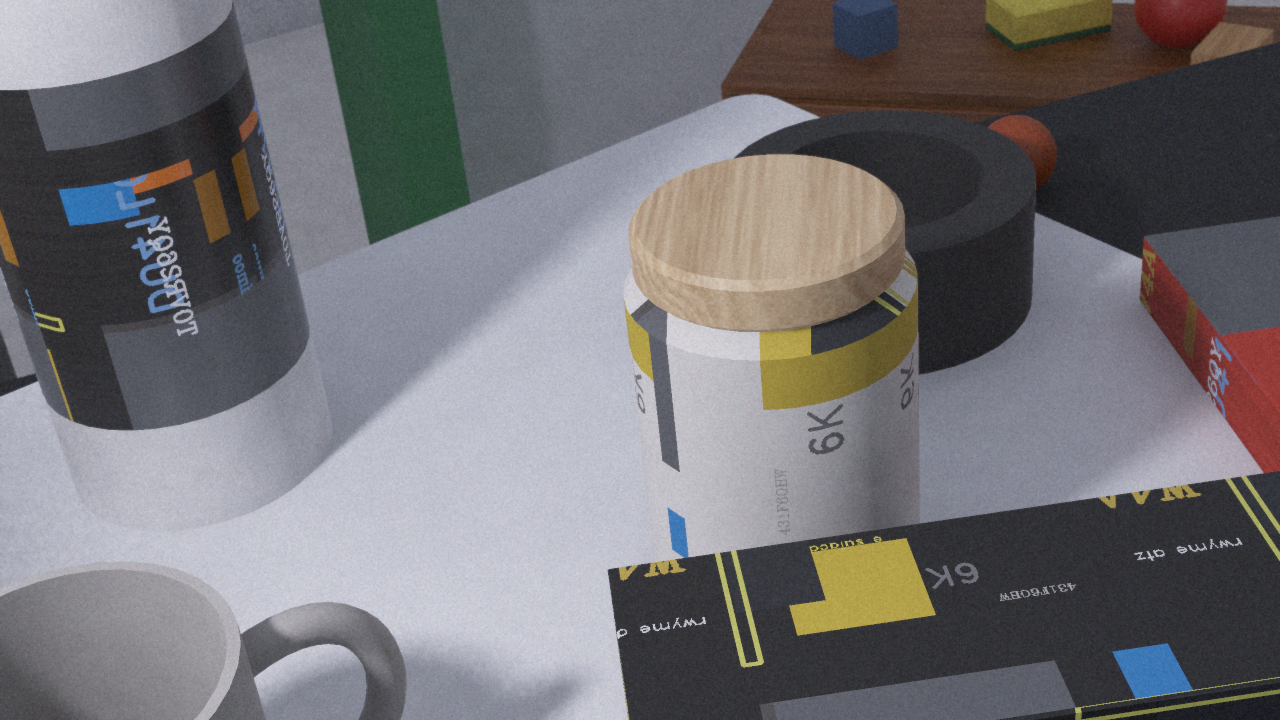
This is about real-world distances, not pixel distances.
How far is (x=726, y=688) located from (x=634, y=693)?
2.0 cm

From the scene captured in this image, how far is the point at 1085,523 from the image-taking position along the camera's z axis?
40.8 cm

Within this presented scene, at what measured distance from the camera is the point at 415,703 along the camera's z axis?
482mm

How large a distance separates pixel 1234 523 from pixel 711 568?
4.80 inches

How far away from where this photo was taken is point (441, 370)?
62.4 centimetres

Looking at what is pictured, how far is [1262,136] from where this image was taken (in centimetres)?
71.5

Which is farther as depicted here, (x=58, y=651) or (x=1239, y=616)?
(x=58, y=651)

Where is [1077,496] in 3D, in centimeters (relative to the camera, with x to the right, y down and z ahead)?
(13.4, 4.2, 53.0)

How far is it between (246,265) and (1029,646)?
0.272 m

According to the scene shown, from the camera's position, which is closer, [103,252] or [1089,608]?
[1089,608]

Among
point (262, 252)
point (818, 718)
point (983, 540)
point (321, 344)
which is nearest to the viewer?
point (818, 718)

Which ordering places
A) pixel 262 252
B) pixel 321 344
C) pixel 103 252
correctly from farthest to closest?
1. pixel 321 344
2. pixel 262 252
3. pixel 103 252

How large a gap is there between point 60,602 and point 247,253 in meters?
0.148

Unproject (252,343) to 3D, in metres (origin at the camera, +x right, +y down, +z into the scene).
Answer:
(-0.121, -0.005, 0.540)

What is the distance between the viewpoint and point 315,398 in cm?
57.8

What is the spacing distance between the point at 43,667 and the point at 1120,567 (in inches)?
10.10

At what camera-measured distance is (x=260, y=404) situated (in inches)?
21.67

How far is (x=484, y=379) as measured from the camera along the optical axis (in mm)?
617

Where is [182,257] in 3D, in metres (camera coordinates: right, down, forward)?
(-0.135, -0.030, 0.512)

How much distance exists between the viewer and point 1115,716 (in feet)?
1.184

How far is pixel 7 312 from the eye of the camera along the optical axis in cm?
253.4

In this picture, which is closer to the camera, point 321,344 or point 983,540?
point 983,540

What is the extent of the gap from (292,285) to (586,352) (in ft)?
0.381
